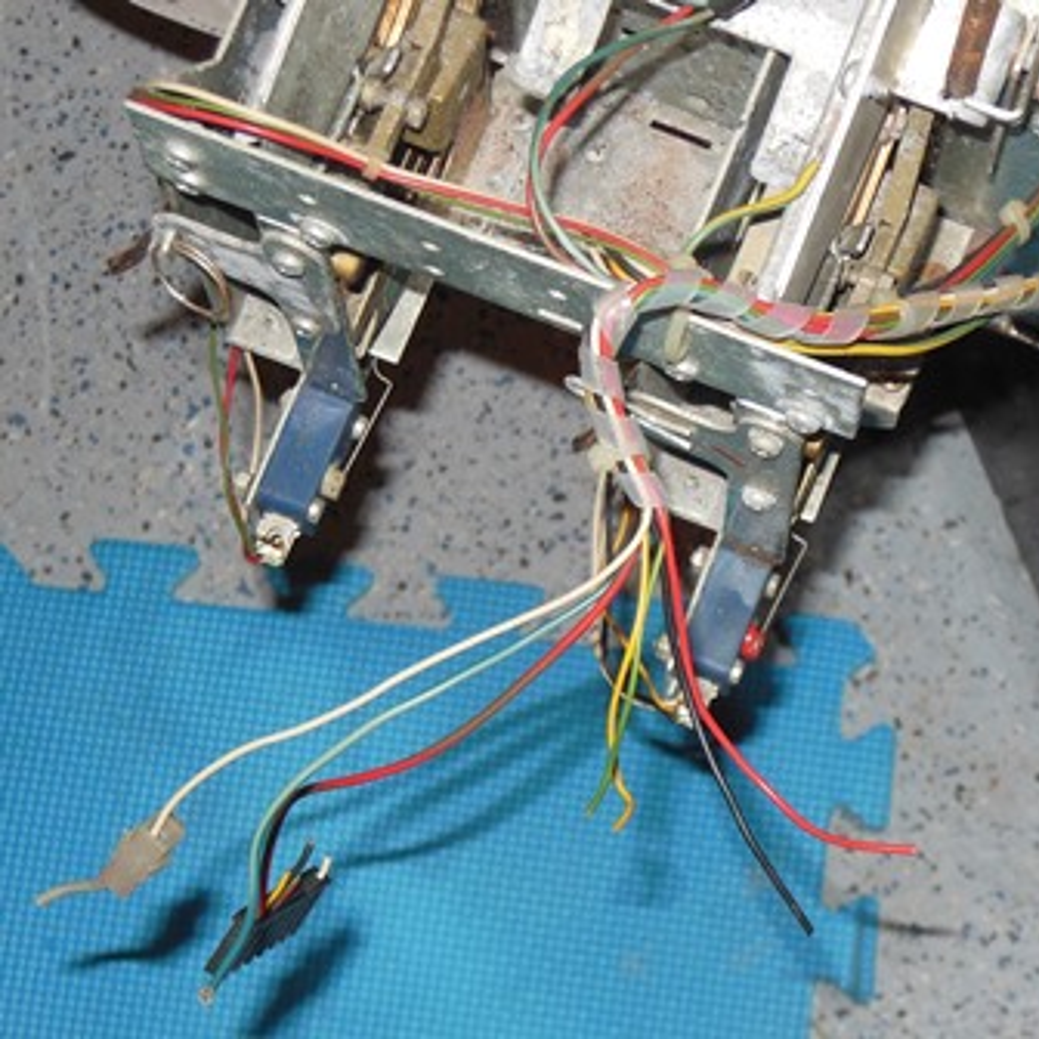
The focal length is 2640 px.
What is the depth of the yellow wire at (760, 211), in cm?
60.3
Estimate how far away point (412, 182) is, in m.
0.598
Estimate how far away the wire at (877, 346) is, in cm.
60.7
